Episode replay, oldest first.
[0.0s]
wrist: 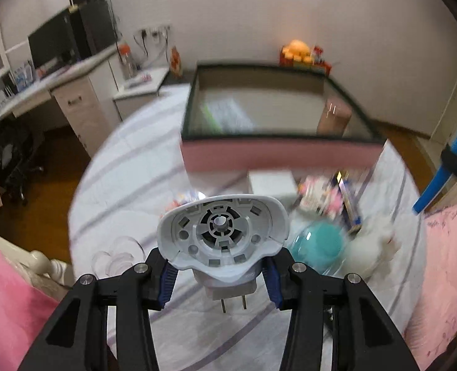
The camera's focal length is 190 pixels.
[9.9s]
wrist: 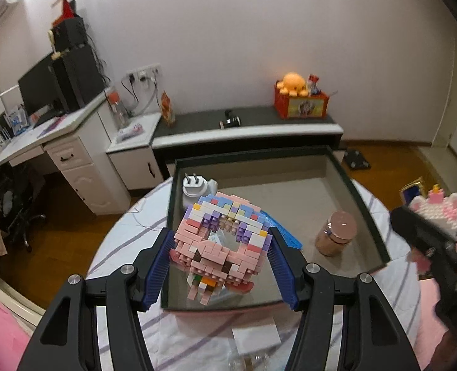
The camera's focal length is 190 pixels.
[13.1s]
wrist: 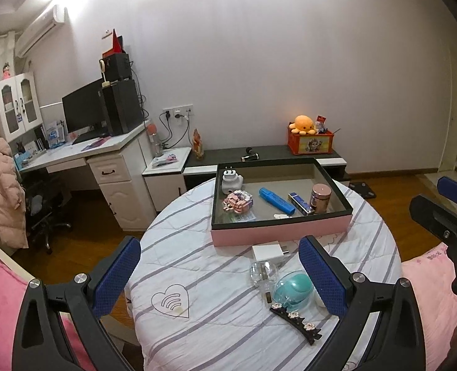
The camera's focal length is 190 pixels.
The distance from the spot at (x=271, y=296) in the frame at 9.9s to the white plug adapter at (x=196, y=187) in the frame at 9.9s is 17.9 cm.
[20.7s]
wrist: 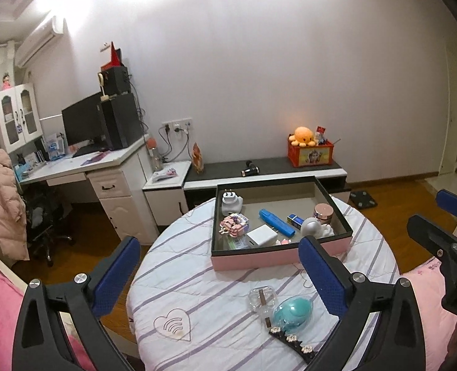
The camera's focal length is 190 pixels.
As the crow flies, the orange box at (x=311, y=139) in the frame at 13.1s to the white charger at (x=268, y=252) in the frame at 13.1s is 118.6 cm.
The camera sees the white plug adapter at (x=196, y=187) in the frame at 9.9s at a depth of 26.7 cm.
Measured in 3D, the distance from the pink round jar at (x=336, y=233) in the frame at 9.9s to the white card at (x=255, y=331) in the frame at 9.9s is 14.9 cm.
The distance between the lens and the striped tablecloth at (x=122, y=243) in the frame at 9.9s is 26.6 cm.
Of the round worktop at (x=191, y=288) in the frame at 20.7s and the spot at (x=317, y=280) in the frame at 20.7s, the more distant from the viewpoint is the round worktop at (x=191, y=288) in the frame at 20.7s.
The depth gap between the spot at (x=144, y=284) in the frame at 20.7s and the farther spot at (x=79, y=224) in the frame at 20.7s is 128.3 cm.
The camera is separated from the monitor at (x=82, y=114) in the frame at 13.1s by 117.3 cm.
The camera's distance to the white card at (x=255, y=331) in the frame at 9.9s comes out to 16.6 cm.
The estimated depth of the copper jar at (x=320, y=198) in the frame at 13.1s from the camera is 37.2 cm.
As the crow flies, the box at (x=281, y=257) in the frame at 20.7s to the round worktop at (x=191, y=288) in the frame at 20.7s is 17.5 cm.
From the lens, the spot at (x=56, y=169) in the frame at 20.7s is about 107.2 cm away.
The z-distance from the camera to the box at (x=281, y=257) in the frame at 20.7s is 32.8 cm.
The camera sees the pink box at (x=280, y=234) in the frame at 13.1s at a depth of 33.8 cm.
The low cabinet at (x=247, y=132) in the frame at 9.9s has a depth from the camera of 101.6 cm.
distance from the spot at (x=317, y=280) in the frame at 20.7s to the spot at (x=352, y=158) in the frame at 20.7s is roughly 185.4 cm
